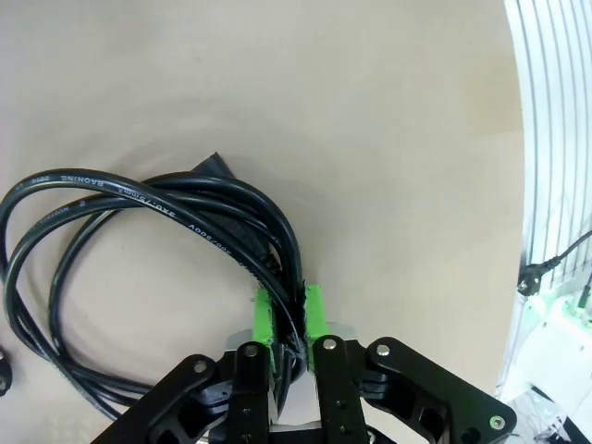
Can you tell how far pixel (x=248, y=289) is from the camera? About 15.8 cm.
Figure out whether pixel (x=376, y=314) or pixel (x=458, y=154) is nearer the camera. Pixel (x=458, y=154) sits closer.
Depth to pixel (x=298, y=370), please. Approximately 16.5 cm.
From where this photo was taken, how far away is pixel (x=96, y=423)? It's about 17.9 cm away.
